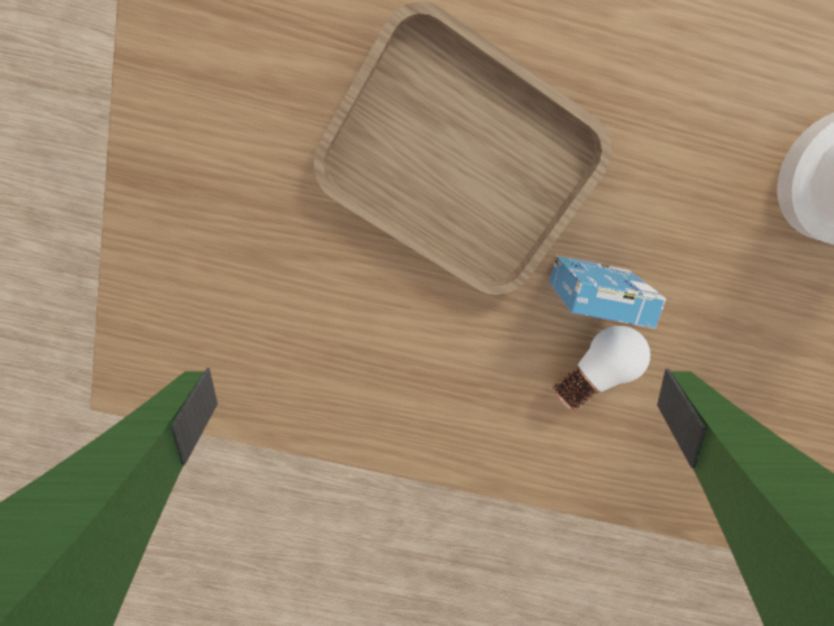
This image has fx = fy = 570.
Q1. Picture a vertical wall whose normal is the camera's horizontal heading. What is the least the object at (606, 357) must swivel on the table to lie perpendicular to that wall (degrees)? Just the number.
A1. 44

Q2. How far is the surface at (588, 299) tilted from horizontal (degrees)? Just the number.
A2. 0

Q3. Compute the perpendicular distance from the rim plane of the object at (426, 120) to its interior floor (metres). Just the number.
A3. 0.017

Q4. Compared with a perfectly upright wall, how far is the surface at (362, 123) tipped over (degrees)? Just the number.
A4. 90

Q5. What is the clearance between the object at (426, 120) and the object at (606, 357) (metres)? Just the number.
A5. 0.070

